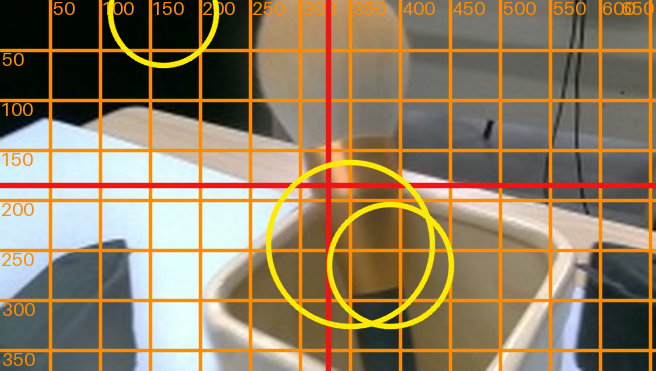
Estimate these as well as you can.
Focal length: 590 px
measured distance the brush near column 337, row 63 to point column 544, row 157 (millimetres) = 1784
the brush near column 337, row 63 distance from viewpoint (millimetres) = 166
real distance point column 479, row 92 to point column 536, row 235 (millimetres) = 1384
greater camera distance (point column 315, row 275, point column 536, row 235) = point column 315, row 275
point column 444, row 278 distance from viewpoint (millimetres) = 191
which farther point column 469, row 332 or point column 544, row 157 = point column 544, row 157
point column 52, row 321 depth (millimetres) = 70
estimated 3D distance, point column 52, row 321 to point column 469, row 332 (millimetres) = 150
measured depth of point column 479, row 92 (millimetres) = 1491
